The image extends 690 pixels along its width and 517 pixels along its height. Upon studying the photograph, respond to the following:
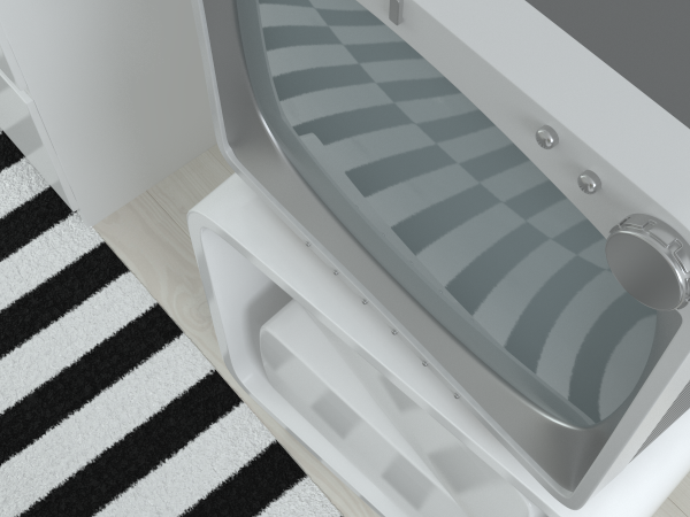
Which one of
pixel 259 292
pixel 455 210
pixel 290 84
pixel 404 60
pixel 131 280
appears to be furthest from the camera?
pixel 131 280

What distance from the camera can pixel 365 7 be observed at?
0.53 m

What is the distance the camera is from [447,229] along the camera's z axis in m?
0.63

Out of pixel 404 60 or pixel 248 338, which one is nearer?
pixel 404 60

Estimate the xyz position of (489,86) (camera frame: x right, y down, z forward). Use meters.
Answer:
(0.07, -0.08, 0.48)

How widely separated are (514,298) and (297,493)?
688 mm

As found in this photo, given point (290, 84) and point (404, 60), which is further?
point (290, 84)

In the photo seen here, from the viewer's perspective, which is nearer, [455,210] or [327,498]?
[455,210]

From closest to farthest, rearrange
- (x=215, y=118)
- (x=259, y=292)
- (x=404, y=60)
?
(x=404, y=60)
(x=215, y=118)
(x=259, y=292)

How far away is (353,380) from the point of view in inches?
40.2

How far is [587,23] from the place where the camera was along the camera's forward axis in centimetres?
48

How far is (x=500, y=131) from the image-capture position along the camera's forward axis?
0.54 metres

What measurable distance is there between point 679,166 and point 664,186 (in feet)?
0.05

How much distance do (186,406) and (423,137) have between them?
0.79 metres

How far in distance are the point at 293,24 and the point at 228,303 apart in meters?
0.46

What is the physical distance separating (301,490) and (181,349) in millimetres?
249

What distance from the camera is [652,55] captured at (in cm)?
47

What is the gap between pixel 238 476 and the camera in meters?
1.24

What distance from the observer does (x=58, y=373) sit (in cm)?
131

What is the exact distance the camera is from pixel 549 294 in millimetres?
587

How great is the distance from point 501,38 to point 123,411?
0.93 metres

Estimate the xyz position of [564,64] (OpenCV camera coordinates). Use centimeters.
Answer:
(10, -9, 47)

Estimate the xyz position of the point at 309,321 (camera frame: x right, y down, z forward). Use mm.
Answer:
(-37, 65, 1057)
